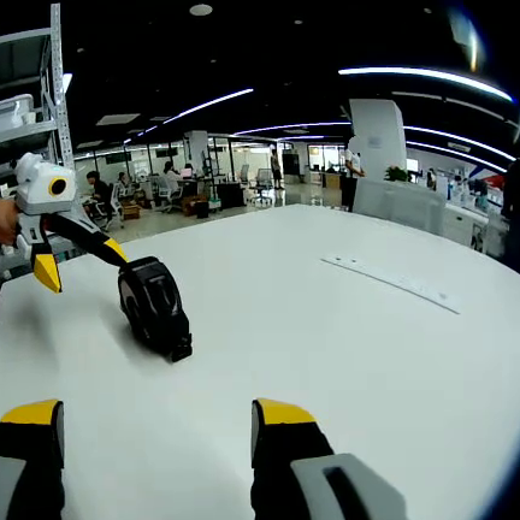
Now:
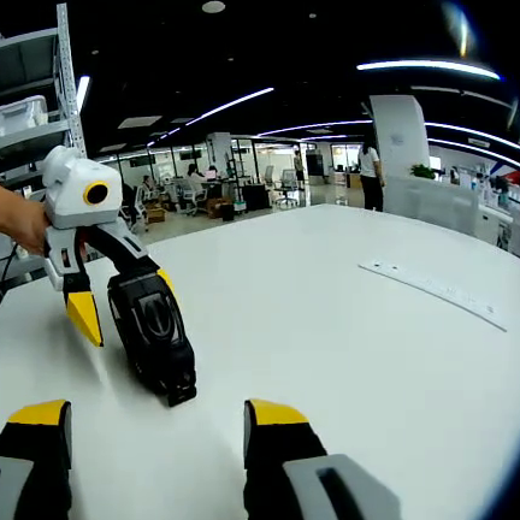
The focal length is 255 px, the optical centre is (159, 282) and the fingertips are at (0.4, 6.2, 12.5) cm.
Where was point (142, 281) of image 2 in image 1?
[151, 266]
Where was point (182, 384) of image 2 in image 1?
[181, 344]
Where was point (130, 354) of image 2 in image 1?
[137, 327]
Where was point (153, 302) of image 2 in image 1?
[161, 281]
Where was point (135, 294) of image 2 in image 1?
[146, 275]
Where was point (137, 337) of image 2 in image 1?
[147, 309]
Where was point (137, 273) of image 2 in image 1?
[145, 261]
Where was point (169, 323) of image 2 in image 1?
[171, 297]
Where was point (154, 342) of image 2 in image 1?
[161, 312]
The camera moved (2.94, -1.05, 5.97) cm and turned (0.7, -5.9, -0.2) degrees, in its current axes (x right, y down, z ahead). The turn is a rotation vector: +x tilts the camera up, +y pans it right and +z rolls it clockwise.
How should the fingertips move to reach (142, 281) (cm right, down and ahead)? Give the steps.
Match in image 1: (151, 266)
Lens distortion: small
Without the rotation = (151, 266) rotated by (-0.7, 5.9, 0.2) degrees = (177, 269)
Shift in x = 177 - 142 = 35 px
Pixels from centre = 177 - 159 = 18 px
Depth = (focal length * move right - pixels from centre * move ahead) / shift = (255 * 2.94 - 18 * 5.97) / 35 = (749.7 - 107.46) / 35 = 642.24 / 35 = 18.3 cm
Right of the camera = (x - centre x) * depth / focal length = (142 - 159) * 18.3 / 255 = -1.2 cm
Down from the camera = (y - centre y) * depth / focal length = (281 - 282) * 18.3 / 255 = -0.1 cm
Offset = (right, down, depth) - fingertips = (-1.2, -0.1, 18.3) - (0.4, 6.2, 12.5) = (-1.6, -6.3, 5.8) cm
Between the fingers? no
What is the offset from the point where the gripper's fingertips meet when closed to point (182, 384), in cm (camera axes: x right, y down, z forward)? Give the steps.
Match in image 1: (181, 344)
Lens distortion: too large to triangulate
Depth by eye: about 17.4 cm
Right of the camera: about 1.7 cm
Down from the camera: about 7.4 cm
Offset = (right, down, depth) - fingertips = (1.7, 7.4, 17.4) - (0.4, 6.2, 12.5) = (1.3, 1.2, 4.9) cm
Between the fingers? no
